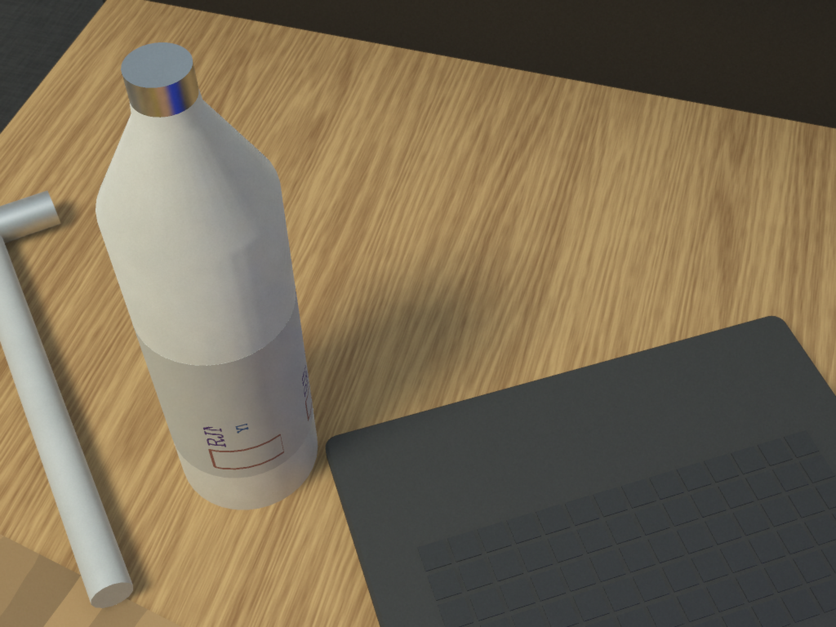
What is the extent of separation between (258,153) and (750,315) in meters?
0.41

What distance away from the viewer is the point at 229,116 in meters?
0.89

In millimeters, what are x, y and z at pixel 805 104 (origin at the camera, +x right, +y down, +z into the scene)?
(317, -171, 873)

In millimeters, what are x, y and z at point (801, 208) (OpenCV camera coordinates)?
(297, -81, 826)

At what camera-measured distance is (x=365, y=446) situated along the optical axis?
0.68 meters

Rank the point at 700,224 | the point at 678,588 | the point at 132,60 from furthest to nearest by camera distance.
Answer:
1. the point at 700,224
2. the point at 678,588
3. the point at 132,60

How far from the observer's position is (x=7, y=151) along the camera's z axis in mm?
868

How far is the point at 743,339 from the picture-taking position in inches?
28.83

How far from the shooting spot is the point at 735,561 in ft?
2.06

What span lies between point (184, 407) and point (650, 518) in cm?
28.5

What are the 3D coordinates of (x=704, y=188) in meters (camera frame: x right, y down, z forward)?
(0.225, -0.098, 0.839)

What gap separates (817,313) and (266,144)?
44.6cm

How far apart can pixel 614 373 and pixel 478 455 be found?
4.43 inches

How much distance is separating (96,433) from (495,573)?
0.909ft

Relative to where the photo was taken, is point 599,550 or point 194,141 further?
point 599,550

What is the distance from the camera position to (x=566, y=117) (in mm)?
891

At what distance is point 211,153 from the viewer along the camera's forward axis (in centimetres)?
47.1

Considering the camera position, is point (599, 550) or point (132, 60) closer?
point (132, 60)

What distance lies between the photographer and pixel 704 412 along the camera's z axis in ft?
2.28

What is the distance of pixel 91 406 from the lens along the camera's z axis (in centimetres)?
71.4

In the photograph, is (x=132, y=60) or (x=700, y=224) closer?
(x=132, y=60)

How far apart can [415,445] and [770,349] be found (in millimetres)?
253

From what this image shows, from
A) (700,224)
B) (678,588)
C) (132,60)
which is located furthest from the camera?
(700,224)
